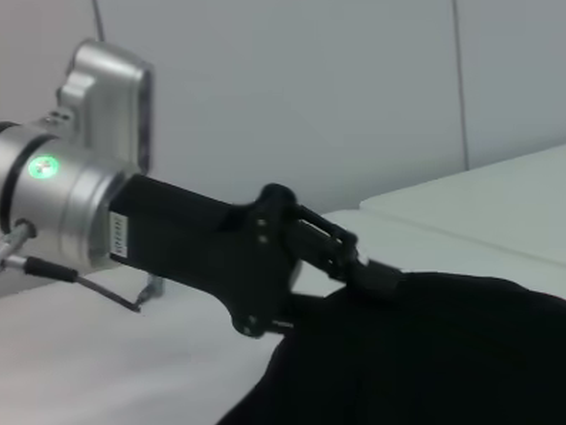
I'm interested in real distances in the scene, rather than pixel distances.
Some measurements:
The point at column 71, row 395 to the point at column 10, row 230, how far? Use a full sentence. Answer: distance from the point at column 71, row 395 to the point at column 10, row 230 is roughly 0.126 m
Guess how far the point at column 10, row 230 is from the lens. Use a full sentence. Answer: The point at column 10, row 230 sits 0.469 m from the camera.
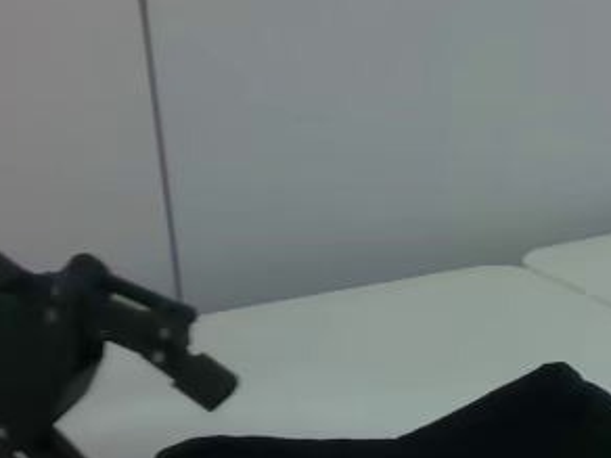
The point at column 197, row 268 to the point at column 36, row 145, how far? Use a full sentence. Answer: distance from the point at column 197, row 268 to the point at column 36, row 145 is roughly 0.124 m
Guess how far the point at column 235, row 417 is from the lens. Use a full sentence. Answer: The point at column 235, row 417 sits 0.610 m from the camera.
